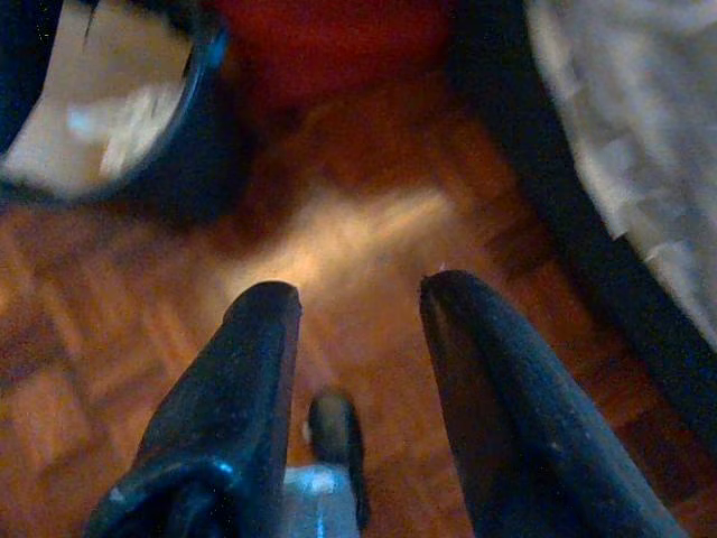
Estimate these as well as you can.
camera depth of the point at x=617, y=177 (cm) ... 44
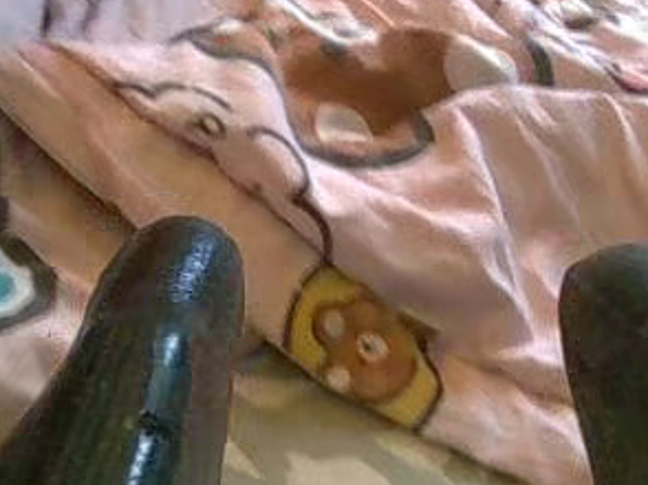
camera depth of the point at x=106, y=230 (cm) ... 40
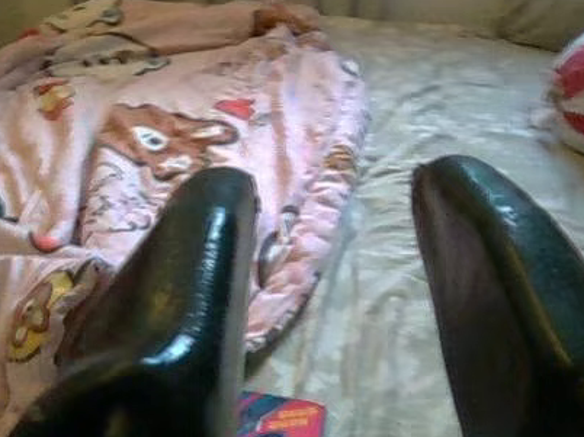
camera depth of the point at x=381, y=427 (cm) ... 46
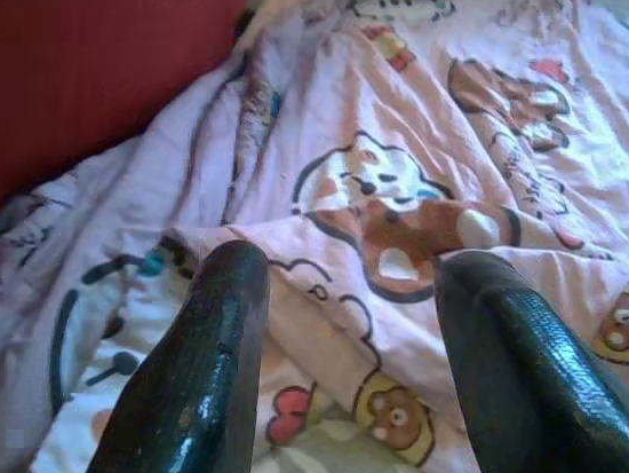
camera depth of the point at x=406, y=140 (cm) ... 63
